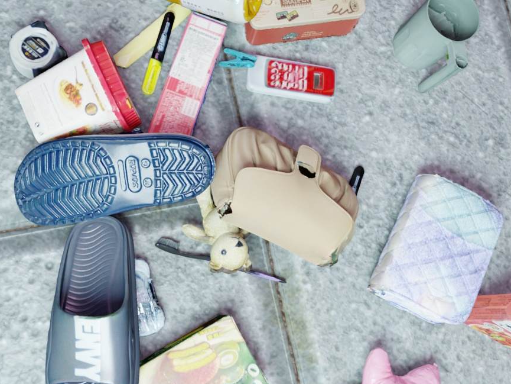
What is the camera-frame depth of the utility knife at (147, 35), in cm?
77.3
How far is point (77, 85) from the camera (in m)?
0.63
